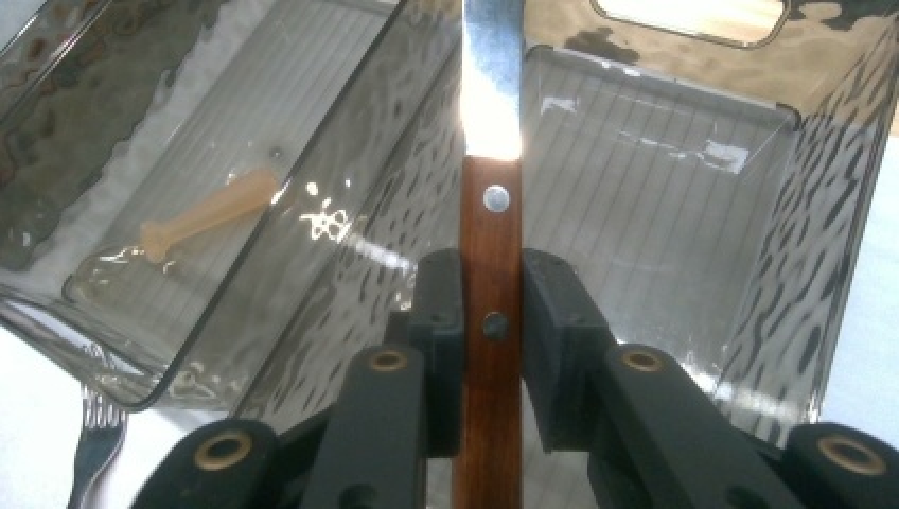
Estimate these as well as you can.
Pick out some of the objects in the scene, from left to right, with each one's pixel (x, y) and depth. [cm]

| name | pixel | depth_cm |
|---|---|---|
| metal fork | [104, 425] | 23.2 |
| beige plastic handle utensil | [253, 189] | 25.0 |

